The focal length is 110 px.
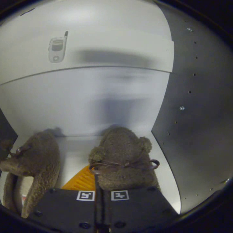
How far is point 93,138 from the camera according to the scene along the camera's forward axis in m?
0.230

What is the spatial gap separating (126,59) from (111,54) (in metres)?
0.025

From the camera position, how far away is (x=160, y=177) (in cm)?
14.7

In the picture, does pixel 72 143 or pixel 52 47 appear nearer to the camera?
pixel 52 47

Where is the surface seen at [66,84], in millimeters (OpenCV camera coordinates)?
(-79, -61, 150)

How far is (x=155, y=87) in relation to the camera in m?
0.182

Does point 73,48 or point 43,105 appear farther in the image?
point 43,105

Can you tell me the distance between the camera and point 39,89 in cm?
14.1

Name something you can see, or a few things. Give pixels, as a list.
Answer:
- phone (57, 49)
- shoe cabinet (193, 106)

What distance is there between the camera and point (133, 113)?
21.6 centimetres

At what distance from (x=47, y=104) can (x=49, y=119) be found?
0.042 meters

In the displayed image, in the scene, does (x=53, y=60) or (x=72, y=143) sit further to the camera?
(x=72, y=143)

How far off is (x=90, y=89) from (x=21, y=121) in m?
0.190

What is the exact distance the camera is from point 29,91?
0.138 metres

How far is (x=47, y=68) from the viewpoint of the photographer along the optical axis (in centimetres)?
12.3

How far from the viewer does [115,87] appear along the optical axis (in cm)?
17.1

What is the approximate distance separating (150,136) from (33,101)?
0.267m

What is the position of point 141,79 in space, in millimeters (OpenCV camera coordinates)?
(45, -72, 168)
